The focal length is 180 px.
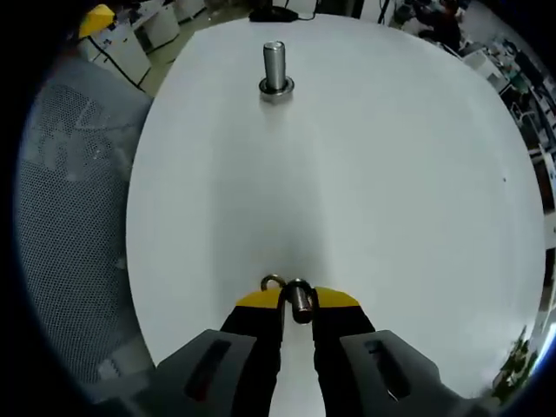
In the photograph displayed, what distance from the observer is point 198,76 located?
7.37 inches

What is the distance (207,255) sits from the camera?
13.6cm

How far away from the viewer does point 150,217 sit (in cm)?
14.2

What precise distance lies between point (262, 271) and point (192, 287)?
66 mm

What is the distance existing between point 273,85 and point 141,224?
193 millimetres

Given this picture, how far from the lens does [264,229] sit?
5.56 inches

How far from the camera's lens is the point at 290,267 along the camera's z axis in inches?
5.32

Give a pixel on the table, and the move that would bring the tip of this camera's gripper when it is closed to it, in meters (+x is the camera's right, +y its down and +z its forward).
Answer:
(391,174), offset (0.083, -0.087, 0.025)

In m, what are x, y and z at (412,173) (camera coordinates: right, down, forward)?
(0.122, -0.035, 0.154)

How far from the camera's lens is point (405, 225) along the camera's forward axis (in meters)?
0.142

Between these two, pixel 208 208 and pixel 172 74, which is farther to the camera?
pixel 172 74

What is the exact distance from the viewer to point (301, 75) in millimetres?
182

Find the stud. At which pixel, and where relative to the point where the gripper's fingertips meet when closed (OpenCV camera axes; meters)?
(275, 66), offset (-0.025, -0.181, 0.000)

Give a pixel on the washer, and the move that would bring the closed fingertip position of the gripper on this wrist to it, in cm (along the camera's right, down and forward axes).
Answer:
(274, 279), offset (-2.4, -0.1, 0.5)

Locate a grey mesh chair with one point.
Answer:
(75, 217)

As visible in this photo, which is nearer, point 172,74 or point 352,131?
point 352,131

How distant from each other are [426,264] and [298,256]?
12.5cm

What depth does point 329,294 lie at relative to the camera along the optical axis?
0.092 metres

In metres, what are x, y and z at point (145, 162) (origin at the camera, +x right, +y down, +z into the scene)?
(-0.166, -0.051, 0.156)

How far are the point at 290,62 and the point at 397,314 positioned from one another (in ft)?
1.025
